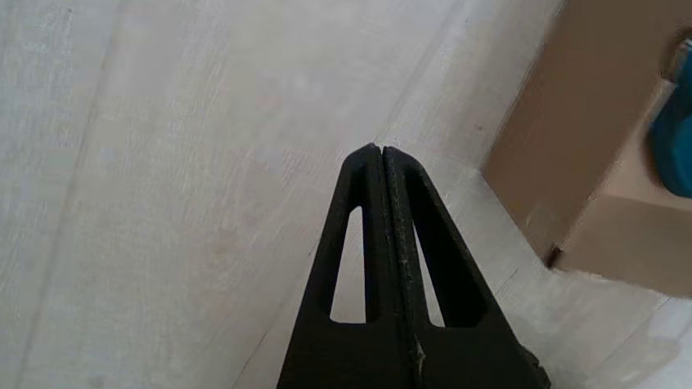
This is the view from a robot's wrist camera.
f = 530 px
Given point (492, 242) and the box wall at (587, 90), the farther one from the lens is point (492, 242).
Of point (408, 93) and point (106, 381), the camera is closer to point (408, 93).
Looking at point (177, 359) and point (151, 248), the one further back is point (177, 359).
For point (233, 281) versus point (542, 341), closer to the camera is point (233, 281).
Straight-line distance, point (492, 242) to the box wall at (587, 90): 0.17 m.
